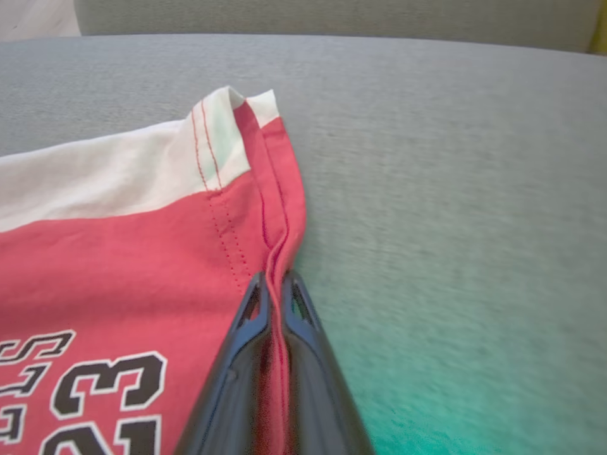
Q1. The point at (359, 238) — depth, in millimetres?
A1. About 116mm.

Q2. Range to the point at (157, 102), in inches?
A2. About 6.7in.

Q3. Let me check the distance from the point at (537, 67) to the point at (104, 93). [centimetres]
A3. About 23.0cm.

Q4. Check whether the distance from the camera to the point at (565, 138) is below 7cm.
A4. No.

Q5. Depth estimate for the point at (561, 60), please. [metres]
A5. About 0.157m.

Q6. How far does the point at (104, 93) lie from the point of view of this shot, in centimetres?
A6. About 18.4cm.

